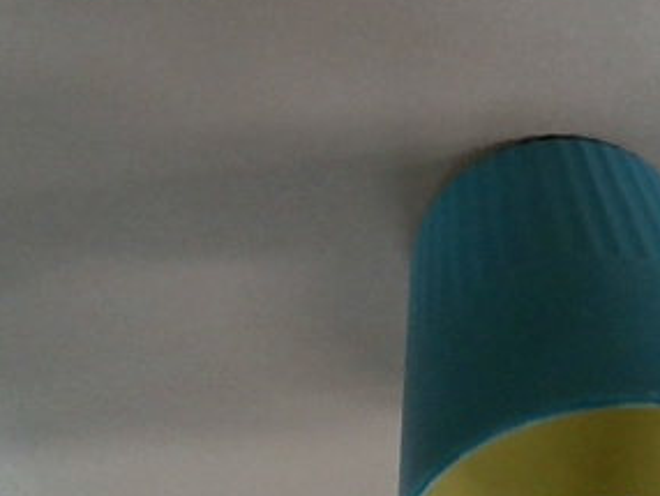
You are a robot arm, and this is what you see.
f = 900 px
The camera sees the spot at [195, 469] at a depth of 30 cm.
The camera is separated from the spot at [564, 130] by 22 cm.
As the crow flies, the spot at [151, 446] to the spot at [211, 238] is 8 cm.
In the depth comparison of the spot at [211, 238] and the spot at [520, 224], the closer one is the spot at [520, 224].
As for the spot at [10, 282] and the spot at [481, 102], the farther away is the spot at [10, 282].
The camera sees the spot at [151, 446] at a depth of 29 cm.
Measured in 3D, the distance from the spot at [520, 224] to the spot at [564, 130] is 4 cm.
